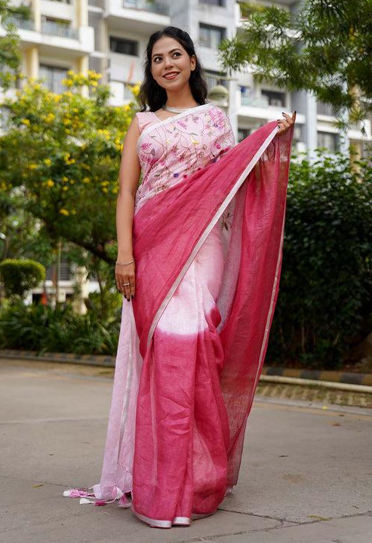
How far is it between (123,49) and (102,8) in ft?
6.48

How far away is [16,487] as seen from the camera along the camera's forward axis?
3632 millimetres

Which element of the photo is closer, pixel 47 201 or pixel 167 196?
pixel 167 196

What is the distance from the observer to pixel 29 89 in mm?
18514

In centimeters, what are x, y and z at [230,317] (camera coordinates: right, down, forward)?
(19, 20, 331)

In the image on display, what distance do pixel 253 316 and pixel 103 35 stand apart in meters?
33.7

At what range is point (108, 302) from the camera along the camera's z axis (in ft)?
52.1

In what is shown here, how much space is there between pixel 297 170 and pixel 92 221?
5291 millimetres

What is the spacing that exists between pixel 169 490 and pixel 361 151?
792cm

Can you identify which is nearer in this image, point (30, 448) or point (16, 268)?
point (30, 448)

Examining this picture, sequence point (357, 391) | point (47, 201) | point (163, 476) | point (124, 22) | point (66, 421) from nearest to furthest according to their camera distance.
point (163, 476), point (66, 421), point (357, 391), point (47, 201), point (124, 22)

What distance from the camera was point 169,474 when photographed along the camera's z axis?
2.94 metres

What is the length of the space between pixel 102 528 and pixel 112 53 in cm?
3399

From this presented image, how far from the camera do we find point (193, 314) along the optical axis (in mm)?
3141

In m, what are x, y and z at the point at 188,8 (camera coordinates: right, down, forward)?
(0.10, -11.83, 34.91)

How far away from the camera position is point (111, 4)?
34436 mm

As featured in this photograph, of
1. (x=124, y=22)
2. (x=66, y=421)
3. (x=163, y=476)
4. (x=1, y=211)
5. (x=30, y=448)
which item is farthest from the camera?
(x=124, y=22)

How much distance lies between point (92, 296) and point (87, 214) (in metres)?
2.89

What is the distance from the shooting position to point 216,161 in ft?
11.1

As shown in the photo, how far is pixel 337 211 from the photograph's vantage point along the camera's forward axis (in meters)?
8.54

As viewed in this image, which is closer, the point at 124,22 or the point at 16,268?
the point at 16,268

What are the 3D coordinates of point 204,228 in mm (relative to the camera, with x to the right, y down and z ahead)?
(75, -180, 3225)

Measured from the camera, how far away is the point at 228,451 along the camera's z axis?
330 centimetres
